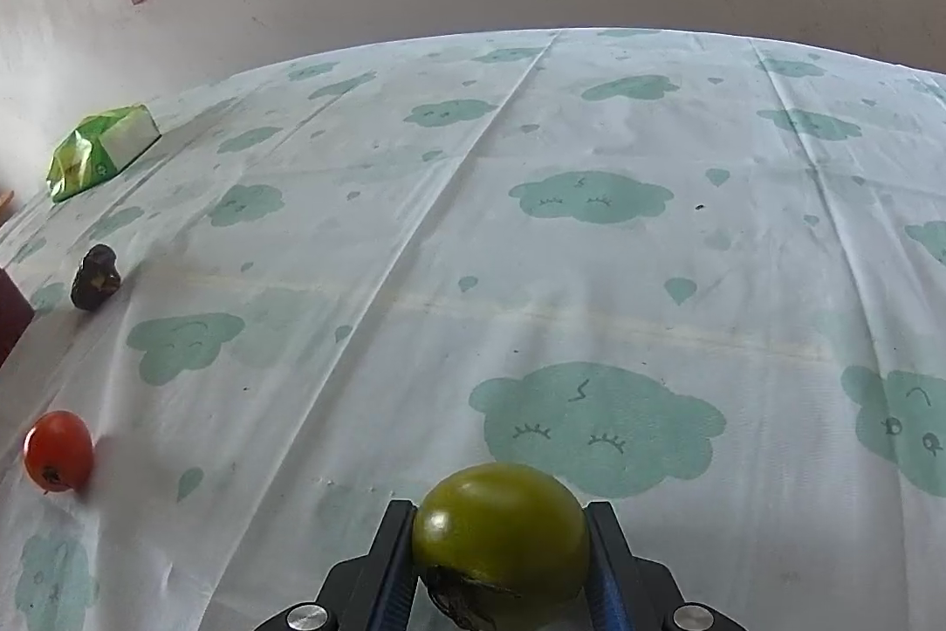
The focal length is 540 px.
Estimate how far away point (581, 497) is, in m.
0.137
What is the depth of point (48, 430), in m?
0.154
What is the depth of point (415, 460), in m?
0.153
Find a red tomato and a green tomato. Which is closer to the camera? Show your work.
Red tomato: pixel (60, 441), depth ≈ 15.5 cm
Green tomato: pixel (496, 531), depth ≈ 9.9 cm
Comparison: 9.9 < 15.5
Answer: green tomato
